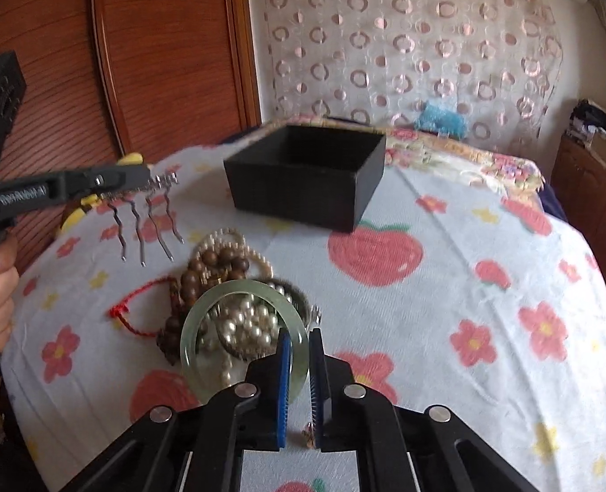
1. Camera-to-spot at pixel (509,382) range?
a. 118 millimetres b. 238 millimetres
a. 118 millimetres
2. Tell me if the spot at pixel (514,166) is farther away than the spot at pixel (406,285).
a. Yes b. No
a. Yes
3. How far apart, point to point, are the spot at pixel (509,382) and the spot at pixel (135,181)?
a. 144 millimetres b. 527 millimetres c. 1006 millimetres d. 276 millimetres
d. 276 millimetres
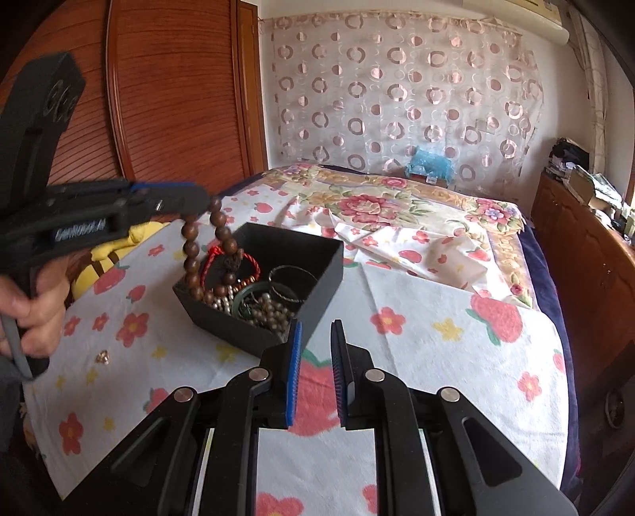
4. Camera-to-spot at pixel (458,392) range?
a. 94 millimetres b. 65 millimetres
b. 65 millimetres
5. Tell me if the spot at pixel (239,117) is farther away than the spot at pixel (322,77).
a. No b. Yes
a. No
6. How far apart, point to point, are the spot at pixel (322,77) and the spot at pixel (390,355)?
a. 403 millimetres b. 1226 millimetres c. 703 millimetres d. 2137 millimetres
d. 2137 millimetres
